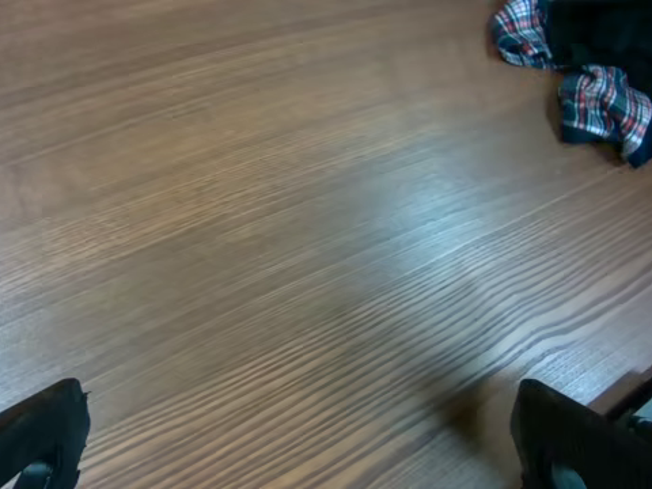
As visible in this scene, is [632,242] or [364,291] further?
[632,242]

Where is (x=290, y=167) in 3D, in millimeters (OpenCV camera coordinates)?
(-34, -72, 416)

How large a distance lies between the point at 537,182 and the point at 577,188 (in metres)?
0.060

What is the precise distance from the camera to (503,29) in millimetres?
529

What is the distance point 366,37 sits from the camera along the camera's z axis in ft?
1.568

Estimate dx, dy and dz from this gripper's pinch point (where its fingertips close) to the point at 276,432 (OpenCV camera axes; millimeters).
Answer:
(-35, 121, 266)

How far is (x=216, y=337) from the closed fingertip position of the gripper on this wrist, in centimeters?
28.3

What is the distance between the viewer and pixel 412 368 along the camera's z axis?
41.3cm

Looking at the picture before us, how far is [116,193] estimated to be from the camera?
1.178ft

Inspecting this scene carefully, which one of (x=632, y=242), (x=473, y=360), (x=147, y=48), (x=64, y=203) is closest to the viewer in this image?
(x=64, y=203)

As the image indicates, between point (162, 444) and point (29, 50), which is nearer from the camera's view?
point (162, 444)

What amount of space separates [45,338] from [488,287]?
1.325 feet

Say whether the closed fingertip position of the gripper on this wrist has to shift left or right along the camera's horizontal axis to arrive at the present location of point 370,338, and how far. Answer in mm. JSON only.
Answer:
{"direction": "right", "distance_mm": 46}

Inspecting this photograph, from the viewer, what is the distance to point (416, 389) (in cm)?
41.0

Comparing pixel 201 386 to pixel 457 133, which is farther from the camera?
pixel 457 133

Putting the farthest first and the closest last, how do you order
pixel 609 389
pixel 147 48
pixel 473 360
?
pixel 609 389 → pixel 473 360 → pixel 147 48

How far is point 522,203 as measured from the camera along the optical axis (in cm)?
49.9

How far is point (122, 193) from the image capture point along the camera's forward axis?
361 millimetres

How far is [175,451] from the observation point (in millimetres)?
333

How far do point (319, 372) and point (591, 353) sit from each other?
0.309m

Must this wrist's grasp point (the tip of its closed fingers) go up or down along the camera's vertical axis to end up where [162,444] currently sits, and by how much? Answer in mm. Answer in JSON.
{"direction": "down", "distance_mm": 120}

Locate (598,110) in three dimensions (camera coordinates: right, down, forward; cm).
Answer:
(32.0, -15.7, 53.0)

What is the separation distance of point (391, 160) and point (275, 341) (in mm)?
216

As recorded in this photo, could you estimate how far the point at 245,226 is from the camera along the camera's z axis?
38.9 centimetres

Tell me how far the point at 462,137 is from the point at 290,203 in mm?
216

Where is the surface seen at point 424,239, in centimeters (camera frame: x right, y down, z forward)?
(9.8, -0.5, 44.7)

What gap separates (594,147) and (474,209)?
0.208 m
